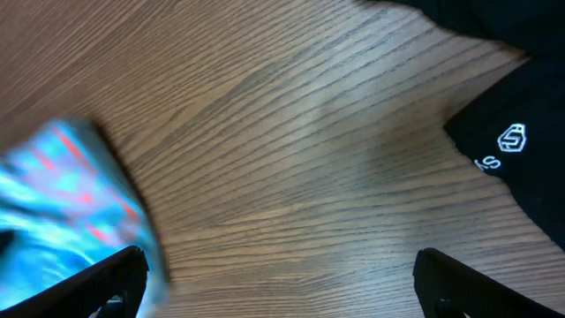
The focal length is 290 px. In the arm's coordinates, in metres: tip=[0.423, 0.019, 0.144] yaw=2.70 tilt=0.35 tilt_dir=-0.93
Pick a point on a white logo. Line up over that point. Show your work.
White logo: pixel (513, 138)
Going straight down, the gripper lands at: (338, 154)
Gap right in the image ≈ 0.109 m
Gap up in the image ≈ 0.025 m
Image right, in the arm's axes = (cos(yaw), sin(yaw)) = (cos(2.70), sin(2.70)) = (-0.904, 0.427)
Image up, in the arm's axes = (-sin(yaw), cos(yaw)) = (-0.427, -0.904)
Move = gap right * image right + gap up * image up = 0.109 * (-0.904, 0.427) + 0.025 * (-0.427, -0.904) = (-0.109, 0.024) m
New position = tip + move = (0.423, 0.019) + (-0.109, 0.024) = (0.314, 0.043) m
Length of the move = sqrt((-0.109)^2 + 0.024^2) = 0.112 m
Already lined up (within 0.02 m)? 0.112 >= 0.02, so no
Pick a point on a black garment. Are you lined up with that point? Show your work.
Black garment: pixel (523, 22)
Going straight down, the gripper lands at: (338, 154)
Gap right in the image ≈ 0.104 m
Gap up in the image ≈ 0.092 m
Image right, in the arm's axes = (cos(yaw), sin(yaw)) = (cos(2.70), sin(2.70)) = (-0.904, 0.427)
Image up, in the arm's axes = (-sin(yaw), cos(yaw)) = (-0.427, -0.904)
Move = gap right * image right + gap up * image up = 0.104 * (-0.904, 0.427) + 0.092 * (-0.427, -0.904) = (-0.133, -0.039) m
New position = tip + move = (0.423, 0.019) + (-0.133, -0.039) = (0.290, -0.020) m
Length of the move = sqrt((-0.133)^2 + (-0.039)^2) = 0.139 m
Lined up (within 0.02 m)? 0.139 >= 0.02, so no
